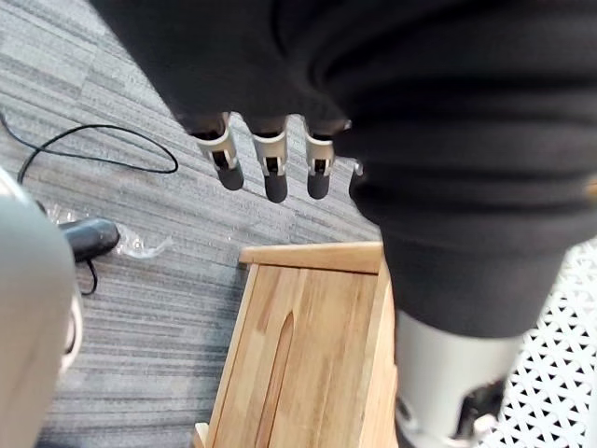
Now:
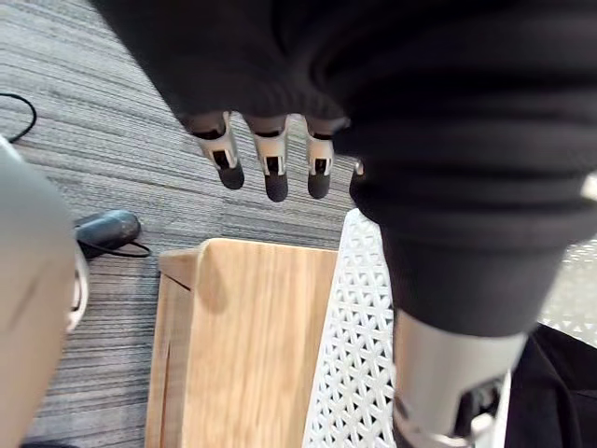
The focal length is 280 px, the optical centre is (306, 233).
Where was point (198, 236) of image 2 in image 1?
[271, 239]
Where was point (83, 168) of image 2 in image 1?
[200, 168]
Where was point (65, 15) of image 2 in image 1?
hidden
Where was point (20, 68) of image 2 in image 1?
hidden
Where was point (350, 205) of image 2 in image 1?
hidden
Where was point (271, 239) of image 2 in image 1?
hidden
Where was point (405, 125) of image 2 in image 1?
on the gripper
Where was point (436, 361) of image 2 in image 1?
on the gripper
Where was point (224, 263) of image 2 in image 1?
hidden
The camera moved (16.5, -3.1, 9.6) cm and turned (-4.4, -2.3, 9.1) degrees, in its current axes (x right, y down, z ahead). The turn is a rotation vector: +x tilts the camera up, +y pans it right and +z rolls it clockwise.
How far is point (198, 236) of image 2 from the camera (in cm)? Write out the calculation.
In image 1: (271, 239)
Lens distortion: small
With the camera's turn undone = (271, 239) rotated by (4.4, 2.3, -9.1) degrees = (282, 222)
Parallax in x = 282 - 198 = 84 px
Pixels from centre = 282 - 306 = -24 px
Depth = (focal length · move right - pixels from centre · move ahead) / parallax = (280 · 16.5 - (-24) · 9.6) / 84 = (4620 - (-230.4)) / 84 = 4850.4 / 84 = 57.7 cm
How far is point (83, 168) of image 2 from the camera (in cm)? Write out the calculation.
In image 1: (200, 168)
Lens distortion: small
With the camera's turn undone = (200, 168) rotated by (4.4, 2.3, -9.1) degrees = (200, 163)
Parallax in x = 200 - 83 = 117 px
Pixels from centre = 200 - 306 = -106 px
Depth = (focal length · move right - pixels from centre · move ahead) / parallax = (280 · 16.5 - (-106) · 9.6) / 117 = (4620 - (-1017.6)) / 117 = 5637.6 / 117 = 48.2 cm
